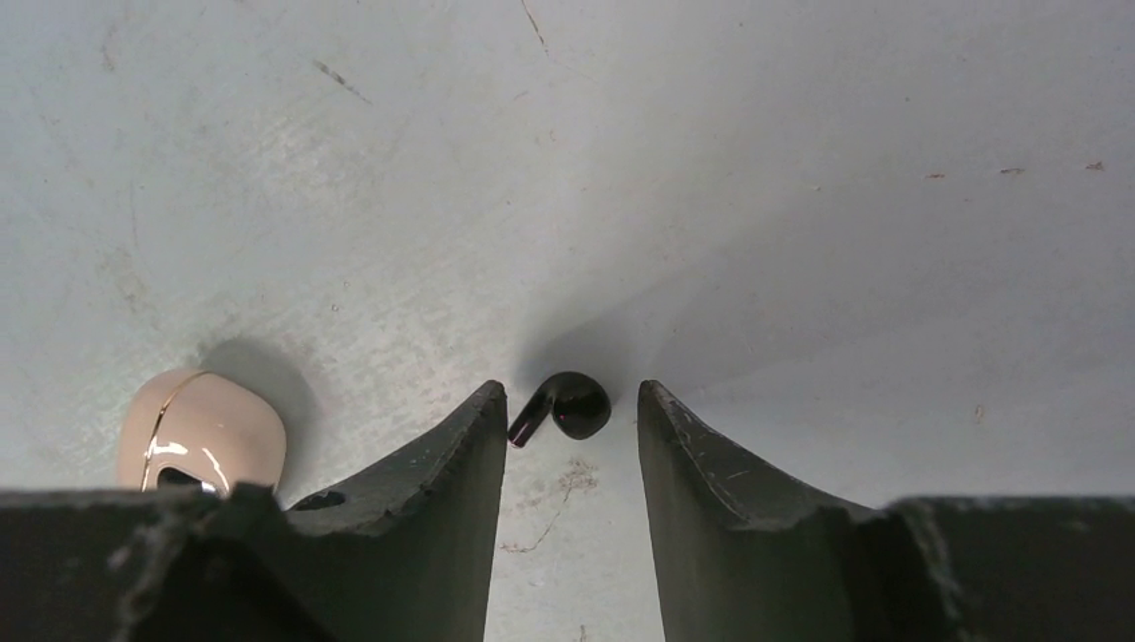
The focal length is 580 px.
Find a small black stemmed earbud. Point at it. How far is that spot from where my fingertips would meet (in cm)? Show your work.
Where the fingertips would meet: at (569, 391), depth ≈ 14.9 cm
Small black stemmed earbud: at (569, 395), depth ≈ 15.2 cm
Forward = object depth - fingertip depth = 15.2 - 14.9 = 0.3 cm
Right of the fingertips ≈ 0.0 cm
Down from the fingertips ≈ 0.1 cm
Total distance = √(forward² + right² + down²) = √(0.3² + 0.0² + 0.1²) = 0.3 cm
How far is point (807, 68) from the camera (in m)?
0.12
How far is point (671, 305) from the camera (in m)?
0.14
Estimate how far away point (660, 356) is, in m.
0.15
